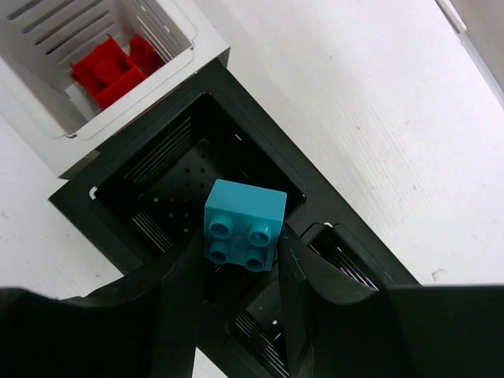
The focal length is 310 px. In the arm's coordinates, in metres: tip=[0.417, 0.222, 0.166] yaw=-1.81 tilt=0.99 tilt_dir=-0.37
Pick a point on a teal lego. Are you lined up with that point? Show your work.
Teal lego: pixel (244, 224)
Going straight down, the gripper lands at: (242, 231)
Error right in the image ≈ -0.003 m
Error up in the image ≈ 0.003 m
Image right, in the arm's axes = (cos(yaw), sin(yaw)) = (cos(-1.81), sin(-1.81)) = (-0.237, -0.972)
Image up, in the arm's axes = (-sin(yaw), cos(yaw)) = (0.972, -0.237)
Move = error right * image right + error up * image up = -0.003 * (-0.237, -0.972) + 0.003 * (0.972, -0.237) = (0.004, 0.002) m
Goal = tip + move = (0.417, 0.222) + (0.004, 0.002) = (0.421, 0.224) m
Length of the move = sqrt(0.004^2 + 0.002^2) = 0.004 m
Lined up (within 0.02 m)? 0.004 < 0.02, so yes
